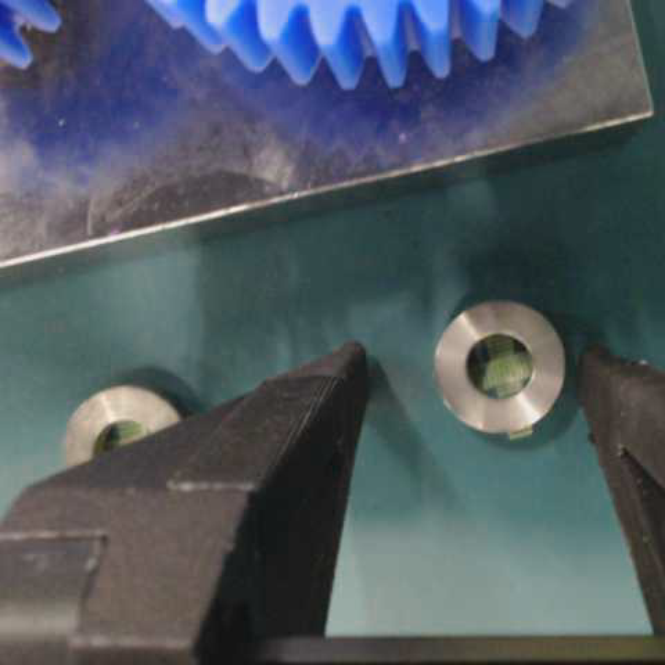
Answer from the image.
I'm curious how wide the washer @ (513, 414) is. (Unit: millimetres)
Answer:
24 millimetres.
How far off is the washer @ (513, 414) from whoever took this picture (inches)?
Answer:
6.5 inches.
